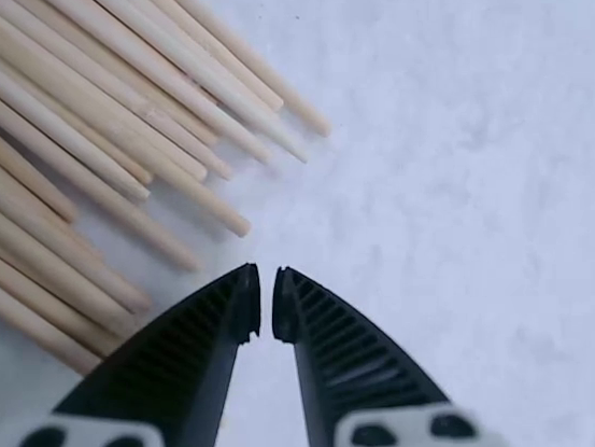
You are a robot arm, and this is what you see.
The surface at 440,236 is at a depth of 17.6 cm.
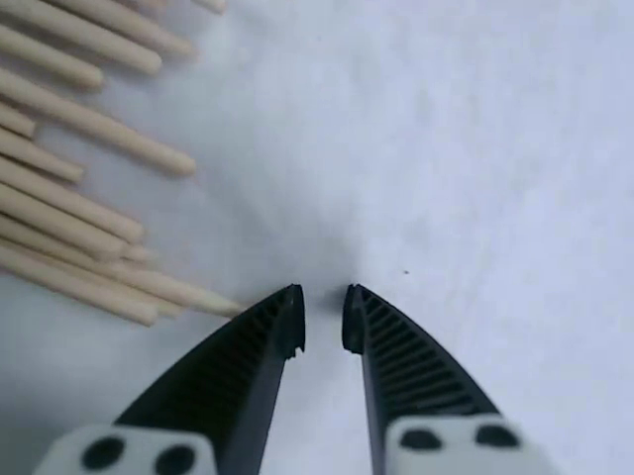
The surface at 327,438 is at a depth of 16.4 cm.
